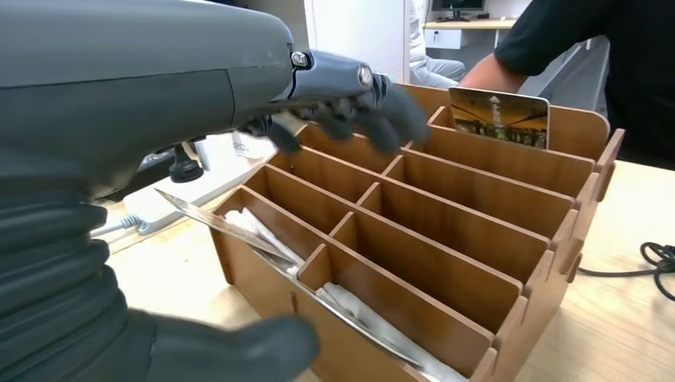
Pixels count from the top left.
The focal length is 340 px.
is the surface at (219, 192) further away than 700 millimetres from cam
no
